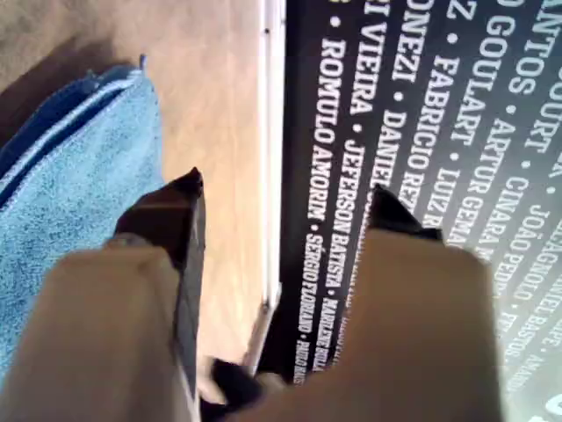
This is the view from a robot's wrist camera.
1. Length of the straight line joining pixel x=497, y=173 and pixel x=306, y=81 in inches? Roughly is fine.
about 11 inches
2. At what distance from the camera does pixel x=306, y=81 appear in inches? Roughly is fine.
about 23 inches
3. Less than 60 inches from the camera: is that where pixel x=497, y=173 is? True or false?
true
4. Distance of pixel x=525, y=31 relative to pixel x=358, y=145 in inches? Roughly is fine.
about 9 inches
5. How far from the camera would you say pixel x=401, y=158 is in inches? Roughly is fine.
about 25 inches
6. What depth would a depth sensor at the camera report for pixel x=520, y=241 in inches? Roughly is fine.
about 27 inches
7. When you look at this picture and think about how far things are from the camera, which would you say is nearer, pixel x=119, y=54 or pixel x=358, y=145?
pixel x=119, y=54
